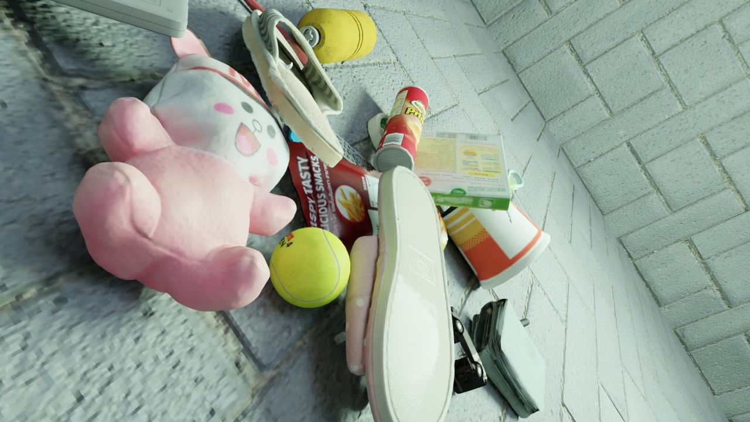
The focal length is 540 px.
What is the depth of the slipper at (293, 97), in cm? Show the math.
Edge pixels: (252, 10), (340, 161)
Actual span across the view ≈ 17.2 cm
Apparent span = √((340 − 252)² + (161 − 10)²) = 175 px
Distance from the camera = focal length × actual span ÷ apparent span = 540 × 17.2 ÷ 175 = 53.1 cm
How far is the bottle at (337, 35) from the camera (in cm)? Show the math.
Edge pixels: (297, 27), (376, 27)
Actual span across the view ≈ 10.7 cm
Apparent span = 376 − 297 = 79 px
Distance from the camera = focal length × actual span ÷ apparent span = 540 × 10.7 ÷ 79 = 73.1 cm
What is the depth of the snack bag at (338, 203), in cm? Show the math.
Edge pixels: (288, 141), (376, 233)
Actual span across the view ≈ 13.6 cm
Apparent span = √((376 − 288)² + (233 − 141)²) = 127 px
Distance from the camera = focal length × actual span ÷ apparent span = 540 × 13.6 ÷ 127 = 57.8 cm
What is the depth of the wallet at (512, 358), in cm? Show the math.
Edge pixels: (482, 307), (540, 410)
Actual span across the view ≈ 15.6 cm
Apparent span = √((540 − 482)² + (410 − 307)²) = 118 px
Distance from the camera = focal length × actual span ÷ apparent span = 540 × 15.6 ÷ 118 = 71.4 cm
